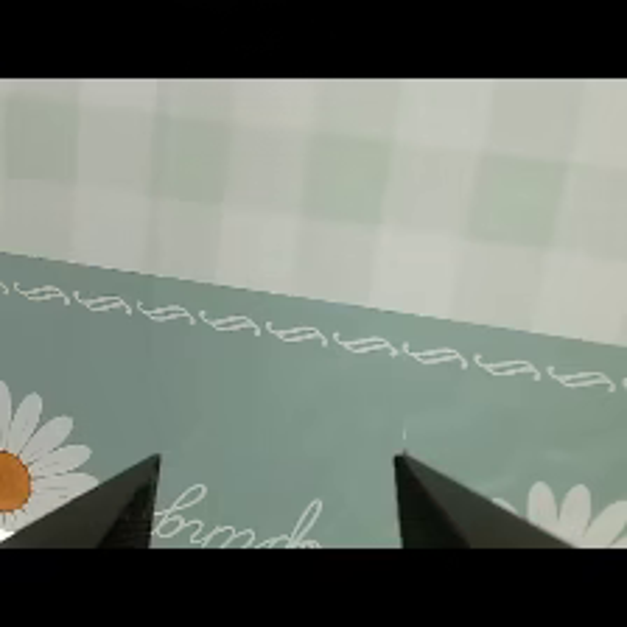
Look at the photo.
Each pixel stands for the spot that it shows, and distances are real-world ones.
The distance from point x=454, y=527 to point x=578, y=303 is 19.8 cm.
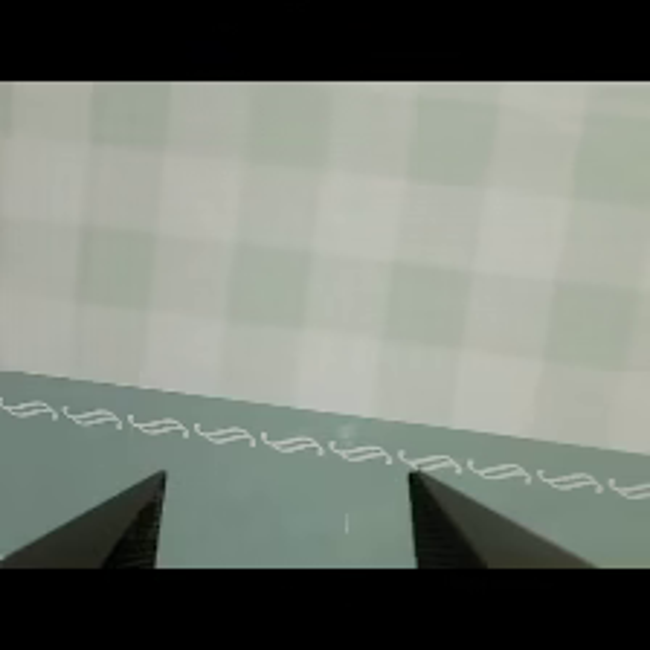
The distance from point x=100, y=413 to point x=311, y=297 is 12.5 cm.
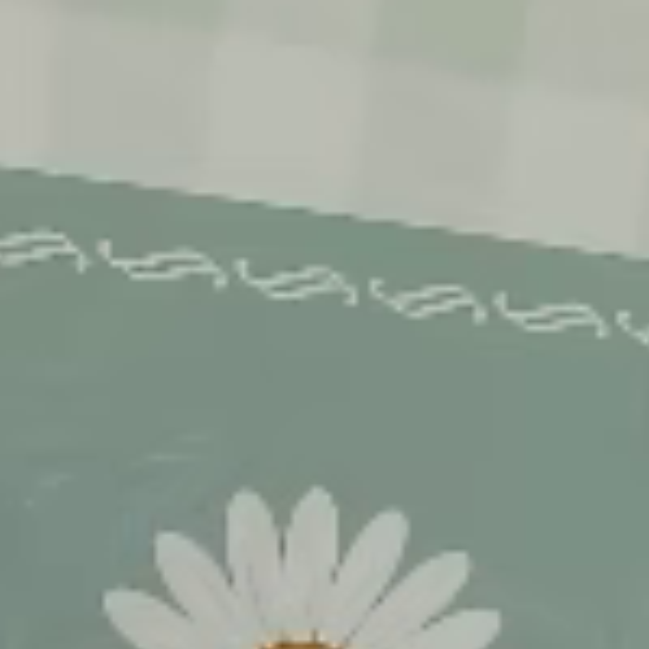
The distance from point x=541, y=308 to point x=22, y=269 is 14.0 cm.
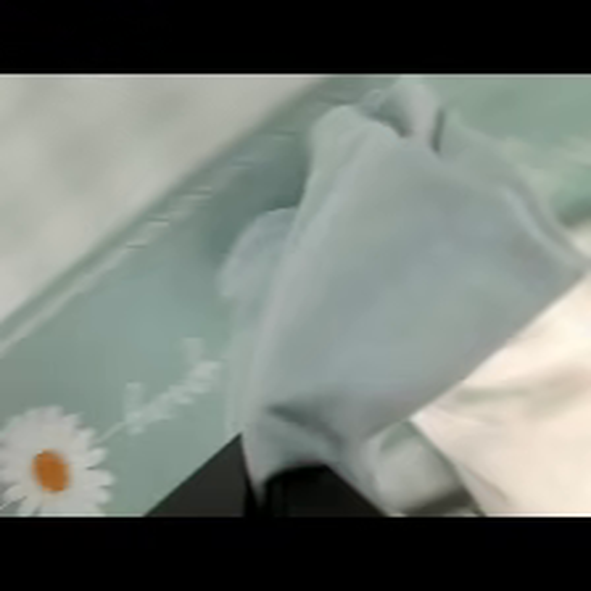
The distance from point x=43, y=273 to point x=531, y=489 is 40.4 cm.
